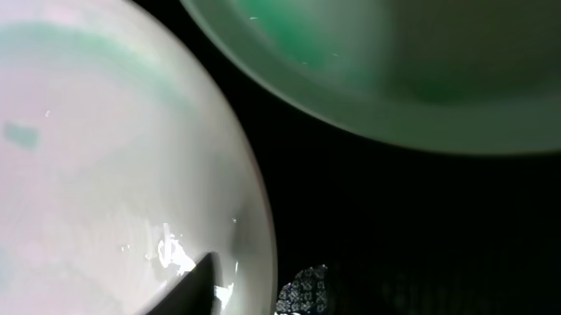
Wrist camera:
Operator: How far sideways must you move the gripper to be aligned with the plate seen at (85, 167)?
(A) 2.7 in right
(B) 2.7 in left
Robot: (B) 2.7 in left
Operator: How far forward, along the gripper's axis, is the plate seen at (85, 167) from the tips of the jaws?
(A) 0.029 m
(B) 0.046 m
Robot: (A) 0.029 m
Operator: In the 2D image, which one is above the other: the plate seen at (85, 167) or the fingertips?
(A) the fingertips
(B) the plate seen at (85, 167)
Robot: (B) the plate seen at (85, 167)
